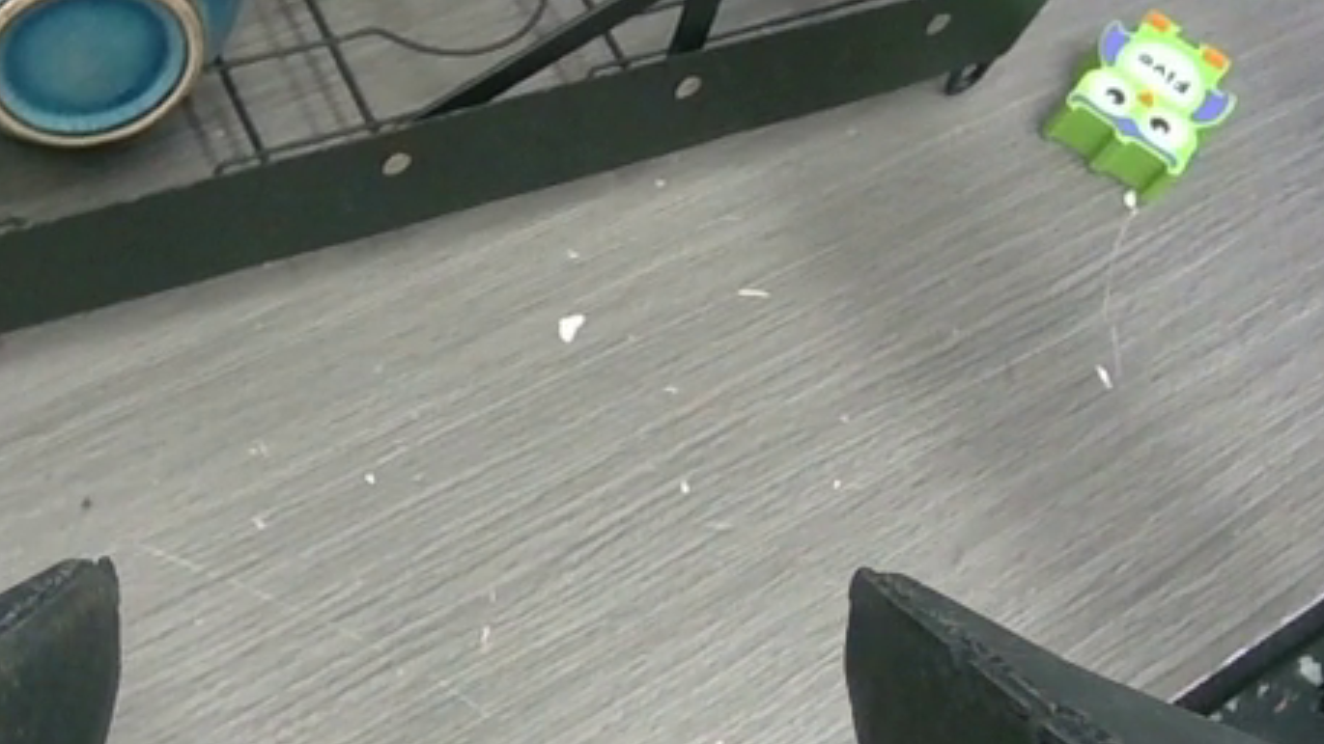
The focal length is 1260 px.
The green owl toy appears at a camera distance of 45.4 cm.
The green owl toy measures 4.4 cm across.
